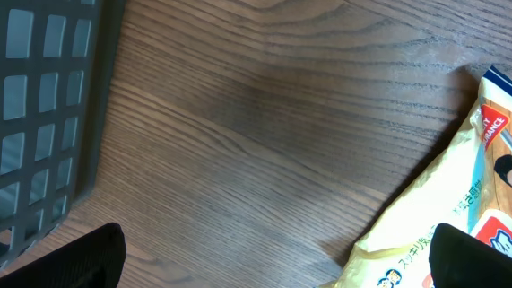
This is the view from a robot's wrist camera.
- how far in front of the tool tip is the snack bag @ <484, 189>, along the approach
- 3.1 inches in the pointing direction.
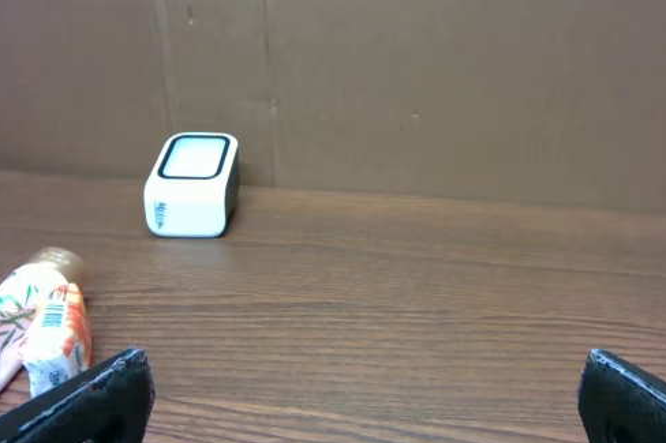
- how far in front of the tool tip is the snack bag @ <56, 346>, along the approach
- 5.7 inches in the pointing direction.
